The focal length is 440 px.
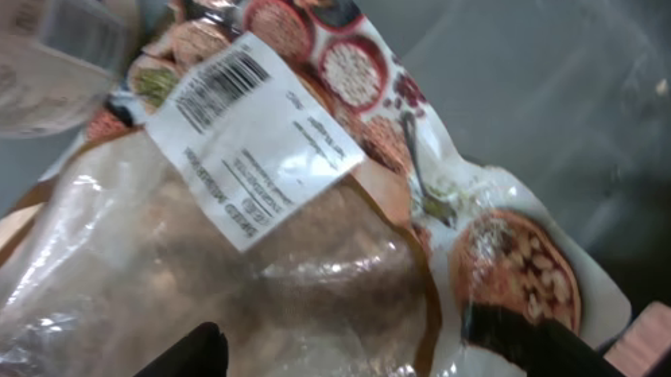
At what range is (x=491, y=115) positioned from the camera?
14.0 cm

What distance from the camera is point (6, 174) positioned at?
13.9cm

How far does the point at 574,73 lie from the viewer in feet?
0.449

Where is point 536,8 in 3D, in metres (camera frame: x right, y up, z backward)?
(0.063, 0.057, -0.134)

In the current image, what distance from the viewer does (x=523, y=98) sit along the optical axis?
139 mm

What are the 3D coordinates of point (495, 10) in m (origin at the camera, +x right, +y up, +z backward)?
(0.050, 0.056, -0.135)

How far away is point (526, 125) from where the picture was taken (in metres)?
0.140

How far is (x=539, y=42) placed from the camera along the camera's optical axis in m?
0.135

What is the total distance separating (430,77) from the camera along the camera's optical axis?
0.455 feet

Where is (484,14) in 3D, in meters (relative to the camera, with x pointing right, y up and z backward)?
(0.047, 0.055, -0.135)

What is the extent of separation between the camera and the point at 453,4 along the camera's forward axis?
135 mm

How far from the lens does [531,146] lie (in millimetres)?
141

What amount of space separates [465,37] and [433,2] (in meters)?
0.015
